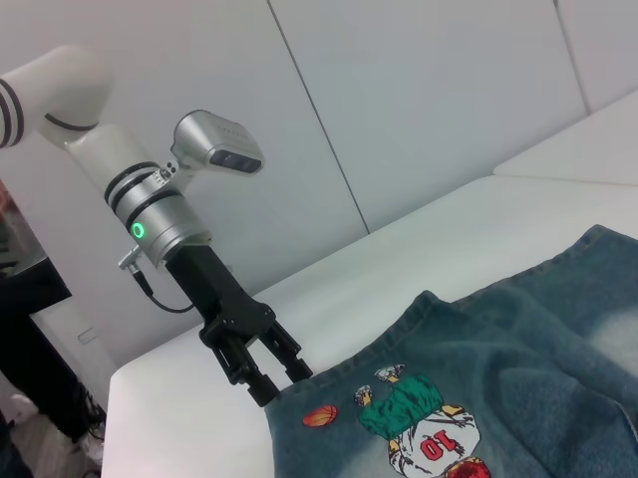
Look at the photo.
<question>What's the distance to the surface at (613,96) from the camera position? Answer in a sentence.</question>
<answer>The distance from the camera to the surface at (613,96) is 93.3 cm.</answer>
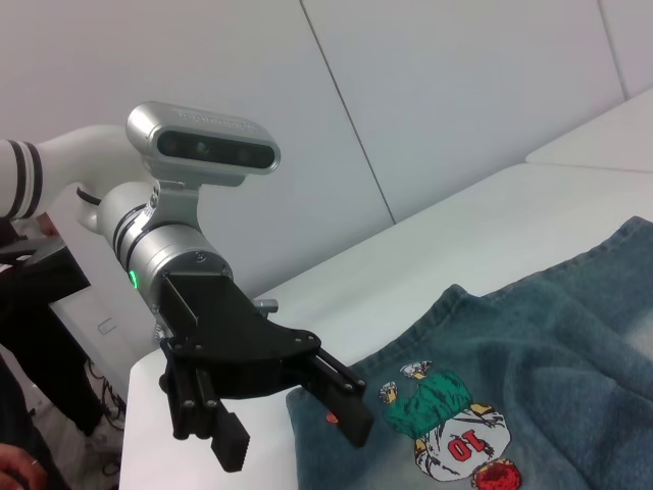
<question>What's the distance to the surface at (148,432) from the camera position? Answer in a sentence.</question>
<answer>The distance from the camera to the surface at (148,432) is 58.8 cm.</answer>
